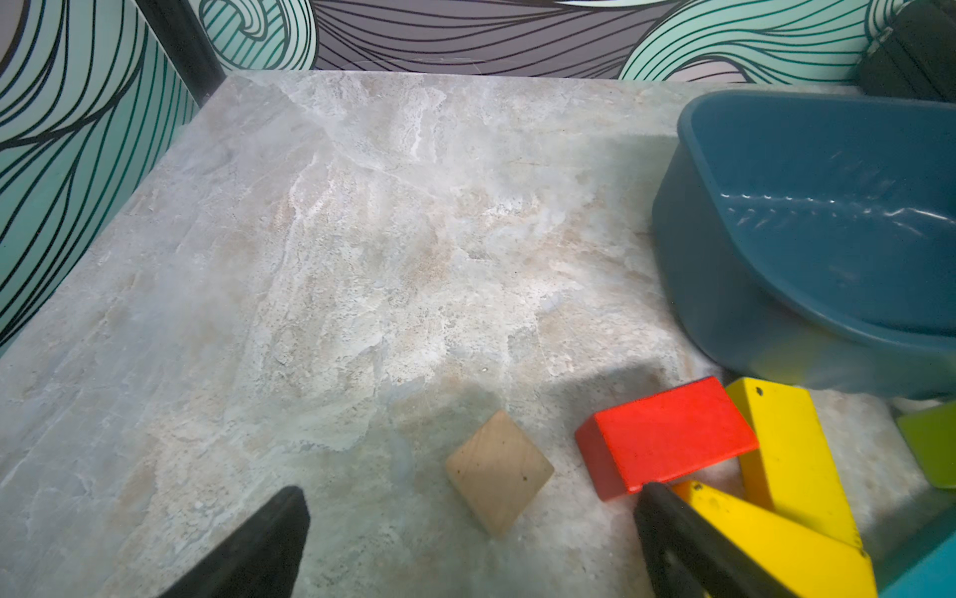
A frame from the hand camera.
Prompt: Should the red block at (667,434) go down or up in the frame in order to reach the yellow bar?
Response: Down

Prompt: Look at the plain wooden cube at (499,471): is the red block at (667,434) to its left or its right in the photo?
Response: Right

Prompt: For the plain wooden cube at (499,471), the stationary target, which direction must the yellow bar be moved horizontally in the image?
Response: Left

